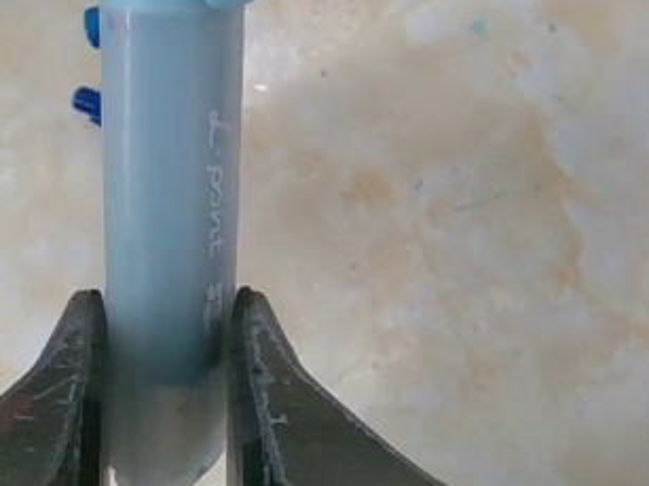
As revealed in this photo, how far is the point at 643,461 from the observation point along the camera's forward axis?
25.2 centimetres

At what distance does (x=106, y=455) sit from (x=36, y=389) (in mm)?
21

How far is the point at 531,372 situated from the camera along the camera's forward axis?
26.2 cm

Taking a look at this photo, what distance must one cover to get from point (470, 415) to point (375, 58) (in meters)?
0.111

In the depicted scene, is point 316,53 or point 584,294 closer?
point 584,294

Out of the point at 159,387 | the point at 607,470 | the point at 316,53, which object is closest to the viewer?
the point at 159,387

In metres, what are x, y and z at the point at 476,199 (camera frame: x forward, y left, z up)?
(0.274, -0.043, 0.013)

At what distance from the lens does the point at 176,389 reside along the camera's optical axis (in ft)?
0.353

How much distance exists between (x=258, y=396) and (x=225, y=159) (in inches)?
1.34

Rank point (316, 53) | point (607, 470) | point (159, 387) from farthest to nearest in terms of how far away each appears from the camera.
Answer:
point (316, 53) → point (607, 470) → point (159, 387)

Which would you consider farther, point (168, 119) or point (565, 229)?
point (565, 229)

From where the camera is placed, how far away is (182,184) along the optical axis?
118mm

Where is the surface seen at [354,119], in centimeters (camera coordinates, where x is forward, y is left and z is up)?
(28.7, -0.8, 3.9)

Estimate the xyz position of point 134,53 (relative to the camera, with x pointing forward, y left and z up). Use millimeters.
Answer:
(111, 24, 24)

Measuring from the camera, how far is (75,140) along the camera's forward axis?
30.9cm

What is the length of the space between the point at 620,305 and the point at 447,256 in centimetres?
4.8

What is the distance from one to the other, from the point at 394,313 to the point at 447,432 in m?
0.036

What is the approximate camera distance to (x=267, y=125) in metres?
0.294

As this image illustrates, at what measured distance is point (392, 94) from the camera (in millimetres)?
285

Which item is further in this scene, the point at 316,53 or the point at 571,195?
the point at 316,53

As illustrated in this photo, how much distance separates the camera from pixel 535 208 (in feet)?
0.884

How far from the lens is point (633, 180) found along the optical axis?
265mm

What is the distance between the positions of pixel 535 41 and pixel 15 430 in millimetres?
225
